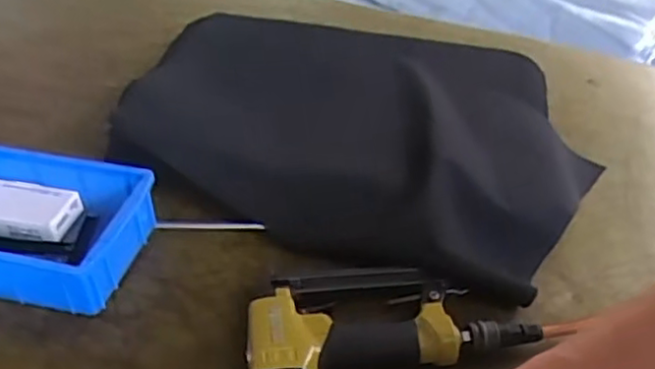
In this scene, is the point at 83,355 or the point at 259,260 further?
the point at 259,260

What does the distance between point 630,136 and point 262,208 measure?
49.3 centimetres

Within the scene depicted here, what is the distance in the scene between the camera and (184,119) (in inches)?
28.56

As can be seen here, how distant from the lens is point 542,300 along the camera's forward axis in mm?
608

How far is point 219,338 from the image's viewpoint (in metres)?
0.57

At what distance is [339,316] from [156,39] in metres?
0.55

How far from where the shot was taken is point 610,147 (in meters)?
0.82

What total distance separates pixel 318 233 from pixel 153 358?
0.19m

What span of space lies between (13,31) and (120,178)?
0.42 meters

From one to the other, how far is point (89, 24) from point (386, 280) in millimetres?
618

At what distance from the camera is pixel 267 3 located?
107.6cm

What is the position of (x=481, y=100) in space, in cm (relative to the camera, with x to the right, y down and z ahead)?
(19.2, -10.2, 82.5)

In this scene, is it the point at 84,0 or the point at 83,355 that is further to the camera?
the point at 84,0

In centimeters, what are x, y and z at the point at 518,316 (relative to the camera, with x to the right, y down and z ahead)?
(17.7, 12.2, 59.9)

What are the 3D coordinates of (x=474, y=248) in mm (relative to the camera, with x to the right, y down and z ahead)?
(142, 62, 630)

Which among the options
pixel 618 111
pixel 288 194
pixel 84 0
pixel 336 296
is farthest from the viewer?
pixel 84 0

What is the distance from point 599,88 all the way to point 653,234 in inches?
12.05

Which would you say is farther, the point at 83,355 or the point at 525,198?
the point at 525,198

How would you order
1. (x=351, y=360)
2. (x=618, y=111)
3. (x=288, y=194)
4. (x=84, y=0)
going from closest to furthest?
(x=351, y=360), (x=288, y=194), (x=618, y=111), (x=84, y=0)

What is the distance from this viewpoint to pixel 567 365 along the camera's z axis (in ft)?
1.31

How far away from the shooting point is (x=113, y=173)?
0.63m

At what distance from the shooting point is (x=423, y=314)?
0.56 meters

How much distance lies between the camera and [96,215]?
2.163 ft
